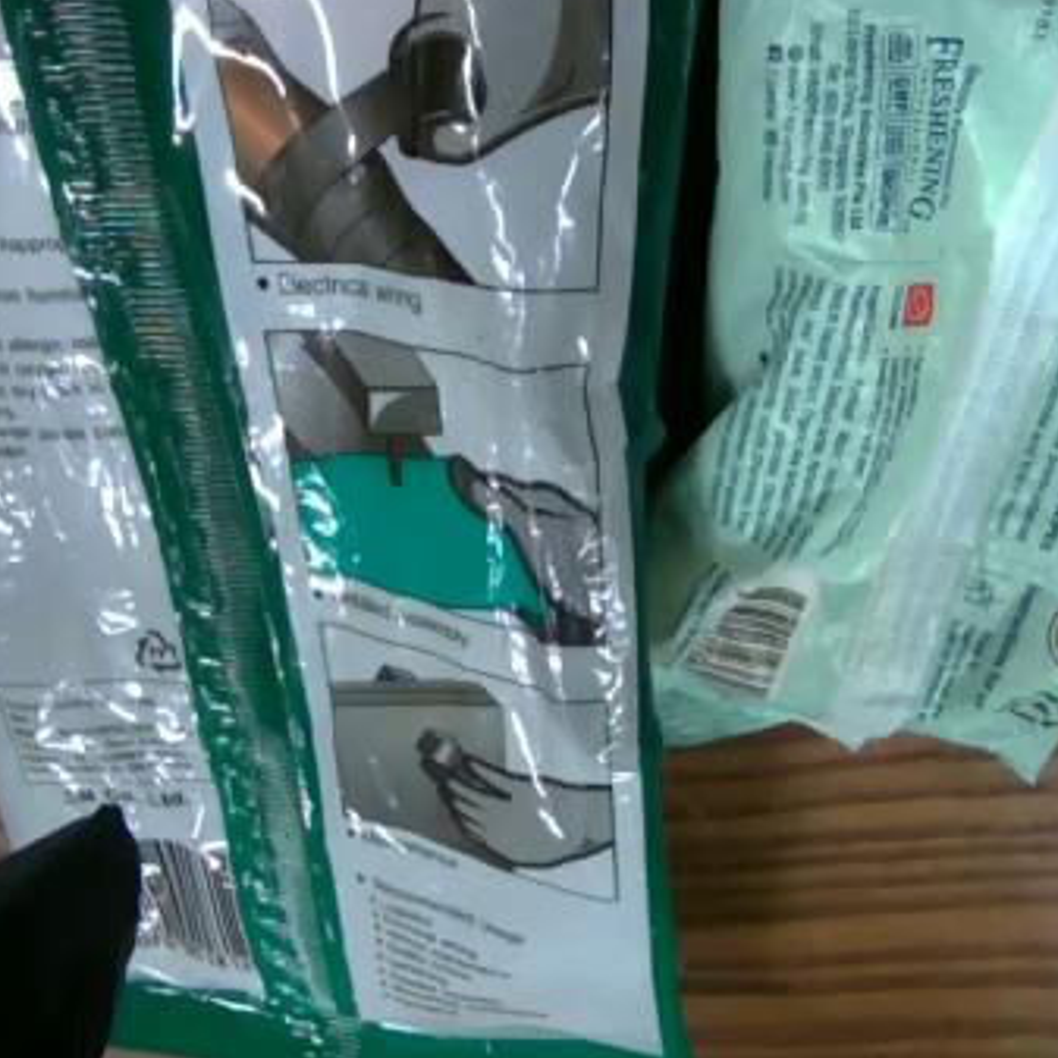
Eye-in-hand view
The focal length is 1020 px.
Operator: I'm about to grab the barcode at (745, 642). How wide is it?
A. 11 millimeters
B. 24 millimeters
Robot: A.
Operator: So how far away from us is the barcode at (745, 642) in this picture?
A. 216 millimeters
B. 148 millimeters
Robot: B.
